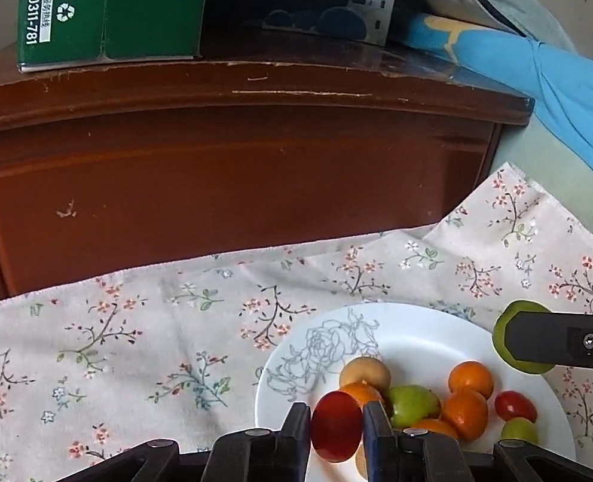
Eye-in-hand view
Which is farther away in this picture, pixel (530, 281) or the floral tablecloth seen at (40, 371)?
pixel (530, 281)
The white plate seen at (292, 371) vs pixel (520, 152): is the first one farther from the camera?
nope
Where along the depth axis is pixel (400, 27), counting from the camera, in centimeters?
55 cm
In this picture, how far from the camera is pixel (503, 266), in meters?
0.40 m
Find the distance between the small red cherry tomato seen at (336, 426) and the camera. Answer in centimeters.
14 cm
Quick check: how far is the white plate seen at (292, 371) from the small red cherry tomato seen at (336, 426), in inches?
5 in
